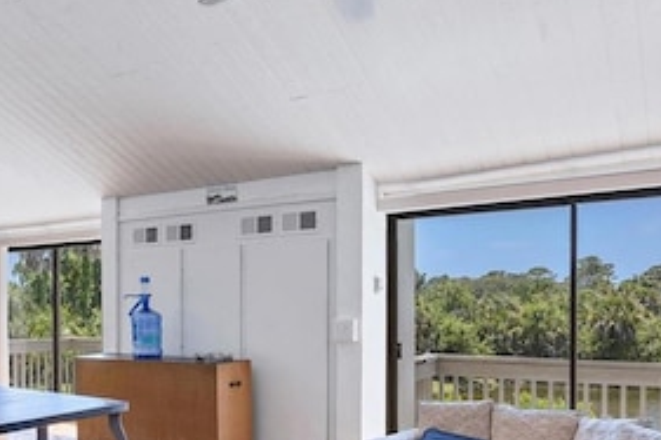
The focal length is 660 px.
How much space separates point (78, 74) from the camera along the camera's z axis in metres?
3.95

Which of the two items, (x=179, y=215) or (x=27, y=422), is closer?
(x=27, y=422)

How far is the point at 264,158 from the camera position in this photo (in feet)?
15.8

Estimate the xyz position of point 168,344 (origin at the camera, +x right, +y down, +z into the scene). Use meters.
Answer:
(-1.38, 1.05, 5.40)

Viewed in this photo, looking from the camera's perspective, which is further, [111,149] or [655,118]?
[111,149]

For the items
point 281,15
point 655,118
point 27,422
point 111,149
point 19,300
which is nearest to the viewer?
point 27,422

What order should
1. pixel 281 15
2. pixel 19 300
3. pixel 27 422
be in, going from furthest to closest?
pixel 19 300
pixel 281 15
pixel 27 422

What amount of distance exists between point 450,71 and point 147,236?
2.94 meters

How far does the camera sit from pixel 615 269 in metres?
4.61

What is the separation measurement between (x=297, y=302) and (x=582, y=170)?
1956 millimetres

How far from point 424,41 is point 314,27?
53 cm

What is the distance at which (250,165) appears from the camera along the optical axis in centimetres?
493

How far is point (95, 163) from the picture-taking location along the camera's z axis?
5.03m

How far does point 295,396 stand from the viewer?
4852mm

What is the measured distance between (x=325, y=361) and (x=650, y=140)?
2.31 m

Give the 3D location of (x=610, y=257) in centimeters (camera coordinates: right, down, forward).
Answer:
(166, 27, 463)

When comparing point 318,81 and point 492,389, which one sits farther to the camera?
point 492,389

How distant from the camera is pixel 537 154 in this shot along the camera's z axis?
4.47m

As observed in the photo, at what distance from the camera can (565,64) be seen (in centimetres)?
362

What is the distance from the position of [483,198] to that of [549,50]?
4.22ft

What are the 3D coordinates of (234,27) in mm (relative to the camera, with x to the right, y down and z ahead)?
(-521, -973, 3503)

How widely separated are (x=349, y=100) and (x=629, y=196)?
6.06 feet

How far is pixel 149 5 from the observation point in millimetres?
3384
